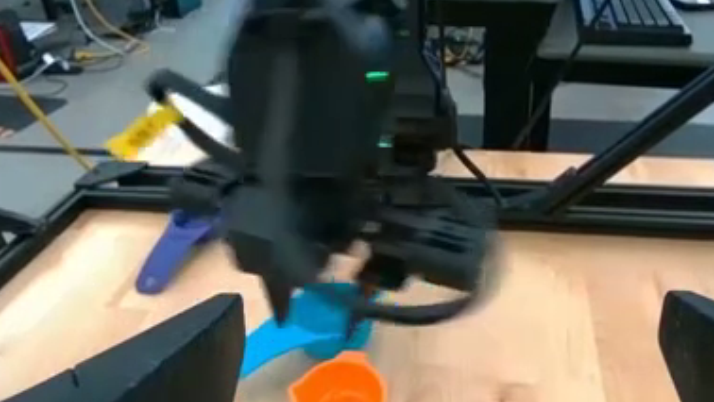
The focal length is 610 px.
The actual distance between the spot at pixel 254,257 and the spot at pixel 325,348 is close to 20cm.
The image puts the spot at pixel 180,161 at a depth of 78cm.
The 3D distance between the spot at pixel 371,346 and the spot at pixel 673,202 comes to 36cm.
